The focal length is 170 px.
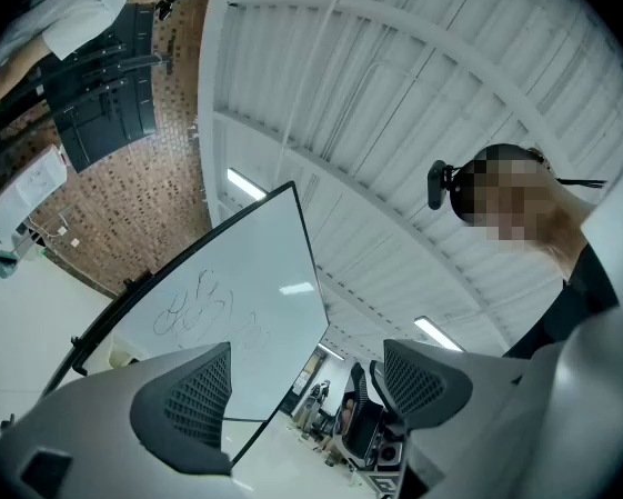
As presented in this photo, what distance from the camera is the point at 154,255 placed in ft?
7.475

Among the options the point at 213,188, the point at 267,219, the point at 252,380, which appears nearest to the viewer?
the point at 267,219

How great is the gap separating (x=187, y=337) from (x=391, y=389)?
54.3cm

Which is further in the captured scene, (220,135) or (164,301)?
(220,135)

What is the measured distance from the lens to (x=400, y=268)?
2109 millimetres

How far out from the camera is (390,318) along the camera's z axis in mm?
2874

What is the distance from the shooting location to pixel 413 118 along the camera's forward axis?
108.2 cm

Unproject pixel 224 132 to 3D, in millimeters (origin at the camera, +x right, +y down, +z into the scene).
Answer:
(-1307, -1794, 2109)

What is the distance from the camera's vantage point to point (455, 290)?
159.4cm

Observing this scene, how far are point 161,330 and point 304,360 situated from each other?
107.2 cm

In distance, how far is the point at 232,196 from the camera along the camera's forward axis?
3.061 m

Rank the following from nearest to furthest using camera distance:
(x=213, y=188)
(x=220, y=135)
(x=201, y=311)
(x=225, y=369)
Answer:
(x=225, y=369), (x=201, y=311), (x=220, y=135), (x=213, y=188)

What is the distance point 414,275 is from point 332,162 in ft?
5.790

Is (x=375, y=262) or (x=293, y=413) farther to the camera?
(x=293, y=413)

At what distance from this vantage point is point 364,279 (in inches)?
103.43

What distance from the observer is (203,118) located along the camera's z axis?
173.5 cm

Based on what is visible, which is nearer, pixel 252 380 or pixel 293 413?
pixel 252 380

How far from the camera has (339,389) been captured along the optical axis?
14.188ft

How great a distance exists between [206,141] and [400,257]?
321.6 cm

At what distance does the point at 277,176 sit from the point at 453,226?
6.760 feet

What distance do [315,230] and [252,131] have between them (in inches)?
63.06

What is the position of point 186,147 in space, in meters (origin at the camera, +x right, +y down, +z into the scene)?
(-1.732, -1.446, 1.811)

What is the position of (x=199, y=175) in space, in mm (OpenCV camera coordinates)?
(-1830, -1243, 2336)
